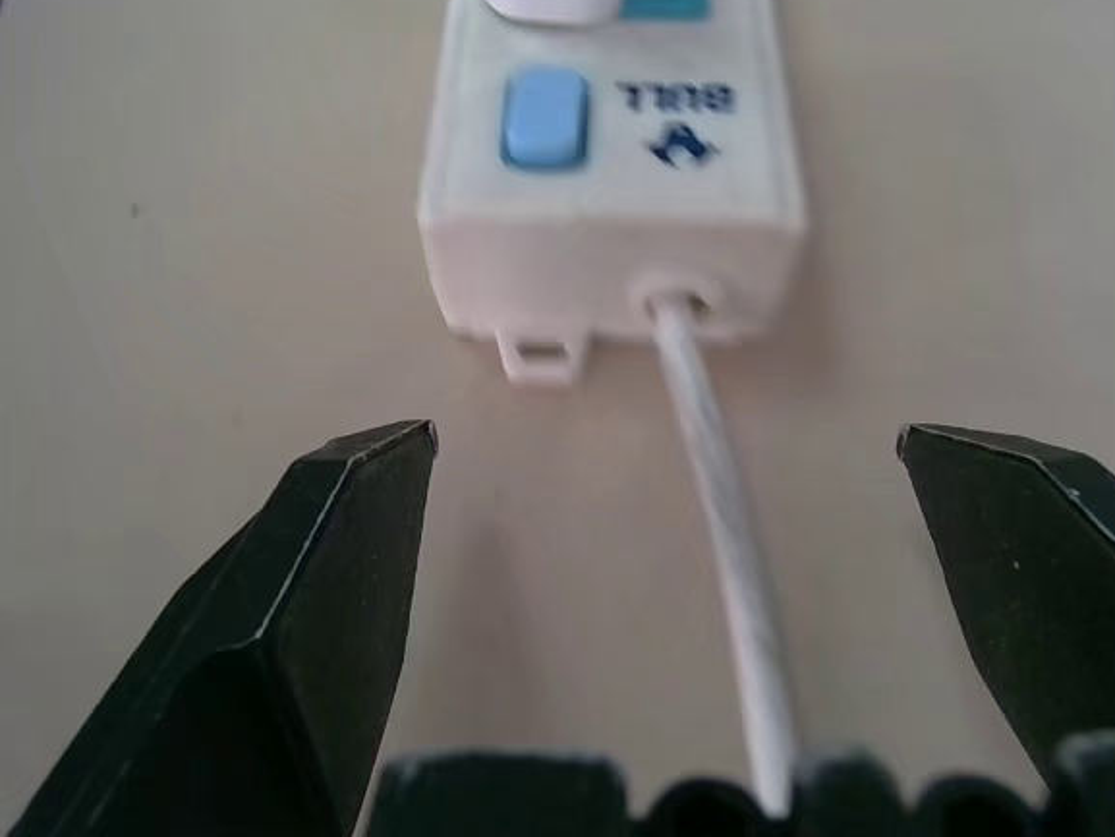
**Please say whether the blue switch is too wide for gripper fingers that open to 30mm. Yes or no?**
No.

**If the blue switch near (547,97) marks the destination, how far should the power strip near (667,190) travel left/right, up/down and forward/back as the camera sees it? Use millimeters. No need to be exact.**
Left 19mm, then up 16mm, then forward 4mm.

